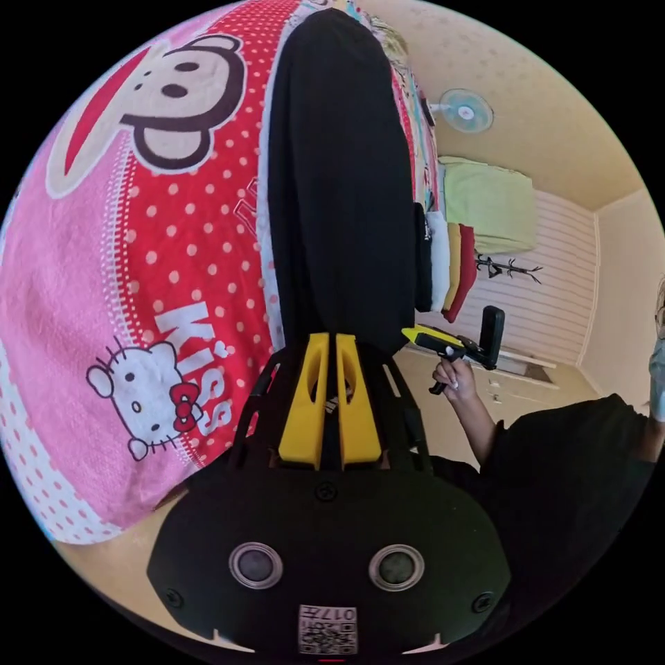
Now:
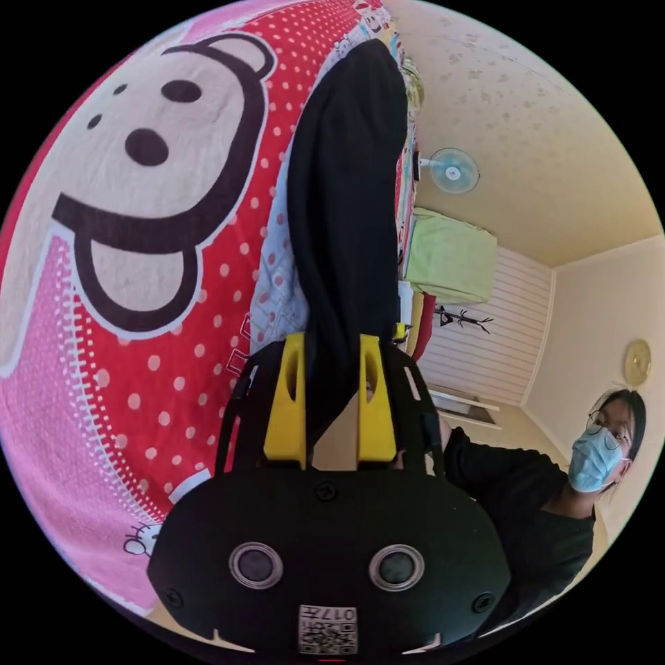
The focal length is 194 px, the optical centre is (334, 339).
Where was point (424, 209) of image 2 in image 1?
[450, 157]
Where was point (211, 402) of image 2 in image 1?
[219, 231]
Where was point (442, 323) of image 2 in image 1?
[491, 275]
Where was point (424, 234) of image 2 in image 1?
[457, 182]
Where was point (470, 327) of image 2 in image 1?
[520, 277]
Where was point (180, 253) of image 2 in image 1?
[202, 131]
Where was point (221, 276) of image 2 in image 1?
[231, 144]
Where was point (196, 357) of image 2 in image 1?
[209, 191]
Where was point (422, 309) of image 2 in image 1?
[461, 241]
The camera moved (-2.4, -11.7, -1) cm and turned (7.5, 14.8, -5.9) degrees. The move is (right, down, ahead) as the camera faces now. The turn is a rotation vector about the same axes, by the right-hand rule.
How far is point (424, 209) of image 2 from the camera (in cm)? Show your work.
In image 1: (450, 157)
Lens distortion: too large to triangulate
Depth by eye ≈ 193.1 cm
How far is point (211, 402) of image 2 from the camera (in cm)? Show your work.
In image 1: (219, 231)
Lens distortion: too large to triangulate
Depth by eye ≈ 11.2 cm
